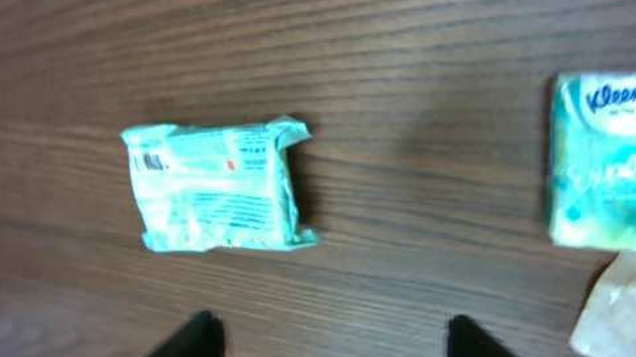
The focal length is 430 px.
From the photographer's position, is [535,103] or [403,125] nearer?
[535,103]

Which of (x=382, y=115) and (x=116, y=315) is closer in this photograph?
(x=382, y=115)

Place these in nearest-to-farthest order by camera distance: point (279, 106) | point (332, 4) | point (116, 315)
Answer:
1. point (332, 4)
2. point (279, 106)
3. point (116, 315)

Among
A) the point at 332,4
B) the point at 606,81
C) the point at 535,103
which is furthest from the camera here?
the point at 332,4

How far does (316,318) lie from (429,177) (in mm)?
113

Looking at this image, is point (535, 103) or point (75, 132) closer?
point (535, 103)

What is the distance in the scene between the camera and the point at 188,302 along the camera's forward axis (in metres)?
0.295

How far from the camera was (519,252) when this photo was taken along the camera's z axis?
0.699 ft

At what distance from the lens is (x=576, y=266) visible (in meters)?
0.205

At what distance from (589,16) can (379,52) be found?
96 millimetres

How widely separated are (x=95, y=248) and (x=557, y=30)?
0.317 m

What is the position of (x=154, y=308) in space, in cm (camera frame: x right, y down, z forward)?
(-11.4, 9.1, 30.6)

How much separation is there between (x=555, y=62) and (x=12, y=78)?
337 mm

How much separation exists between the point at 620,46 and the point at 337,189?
0.151 metres

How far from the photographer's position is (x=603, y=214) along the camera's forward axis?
17.4 centimetres

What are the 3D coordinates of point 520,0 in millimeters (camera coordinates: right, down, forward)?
(93, -82, 189)

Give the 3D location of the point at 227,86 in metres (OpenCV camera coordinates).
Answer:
(-0.052, -0.053, 0.249)

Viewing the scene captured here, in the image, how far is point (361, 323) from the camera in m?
0.253

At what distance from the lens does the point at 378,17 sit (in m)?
0.212

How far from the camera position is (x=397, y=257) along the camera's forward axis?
9.32 inches

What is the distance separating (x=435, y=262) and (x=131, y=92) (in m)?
0.210

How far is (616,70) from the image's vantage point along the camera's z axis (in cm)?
18.2

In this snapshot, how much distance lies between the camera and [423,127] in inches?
8.51
